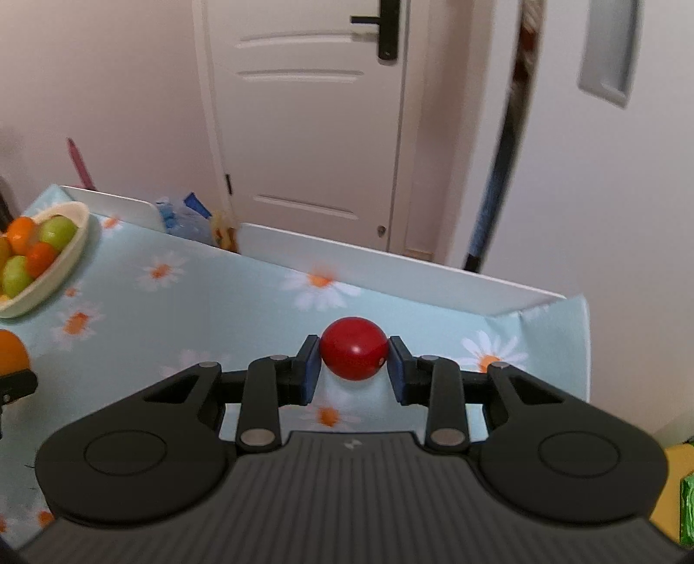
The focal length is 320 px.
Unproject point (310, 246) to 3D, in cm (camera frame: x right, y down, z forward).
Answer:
(-3.1, -1.6, 24.9)

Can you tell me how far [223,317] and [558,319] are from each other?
239mm

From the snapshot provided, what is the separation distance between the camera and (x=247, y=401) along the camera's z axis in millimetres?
72

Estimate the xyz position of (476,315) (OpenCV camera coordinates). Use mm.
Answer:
(96, 37, 233)

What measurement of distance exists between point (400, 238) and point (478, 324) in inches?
43.11

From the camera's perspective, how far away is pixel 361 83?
3.061 feet

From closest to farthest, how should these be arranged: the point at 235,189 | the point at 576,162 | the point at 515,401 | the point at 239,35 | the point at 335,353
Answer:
the point at 515,401 < the point at 335,353 < the point at 576,162 < the point at 239,35 < the point at 235,189

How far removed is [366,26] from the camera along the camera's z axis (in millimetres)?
799

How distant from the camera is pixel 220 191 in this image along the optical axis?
142.4 centimetres

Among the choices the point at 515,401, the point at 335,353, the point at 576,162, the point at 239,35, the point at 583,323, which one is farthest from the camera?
the point at 239,35

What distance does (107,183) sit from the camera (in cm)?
82.3

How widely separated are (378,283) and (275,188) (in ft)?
3.913

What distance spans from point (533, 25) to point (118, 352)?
394 millimetres

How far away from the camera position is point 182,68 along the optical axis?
95.5cm

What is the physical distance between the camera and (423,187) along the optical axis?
111.9 centimetres

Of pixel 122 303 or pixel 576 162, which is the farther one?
pixel 122 303

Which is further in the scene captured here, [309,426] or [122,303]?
[122,303]

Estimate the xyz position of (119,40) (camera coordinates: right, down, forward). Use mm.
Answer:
(-738, -719, 634)

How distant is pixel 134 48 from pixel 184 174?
0.590m

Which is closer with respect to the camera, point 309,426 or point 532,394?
point 532,394

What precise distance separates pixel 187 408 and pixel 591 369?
474 millimetres

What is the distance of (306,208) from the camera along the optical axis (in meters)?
1.359

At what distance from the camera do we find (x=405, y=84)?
35.09 inches
